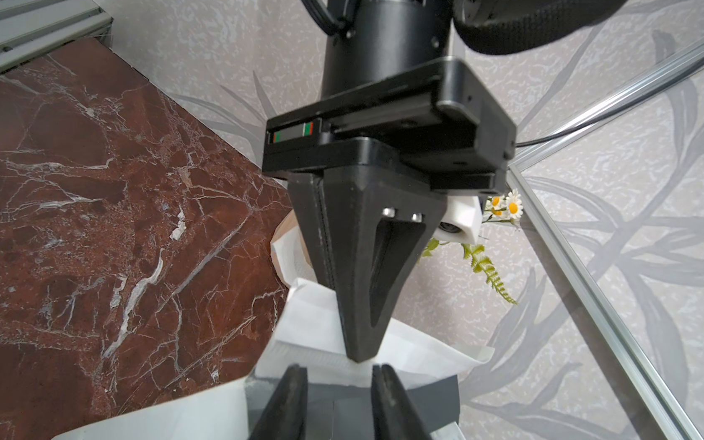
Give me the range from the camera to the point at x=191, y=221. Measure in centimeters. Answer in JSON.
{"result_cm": 40.5}
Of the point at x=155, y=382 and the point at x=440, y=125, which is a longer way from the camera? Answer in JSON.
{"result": "point at x=155, y=382"}
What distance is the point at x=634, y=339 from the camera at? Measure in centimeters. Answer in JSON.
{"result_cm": 39.4}
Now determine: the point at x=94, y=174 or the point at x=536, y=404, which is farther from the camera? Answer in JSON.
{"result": "point at x=536, y=404"}
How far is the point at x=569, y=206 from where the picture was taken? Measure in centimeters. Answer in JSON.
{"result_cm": 55.8}
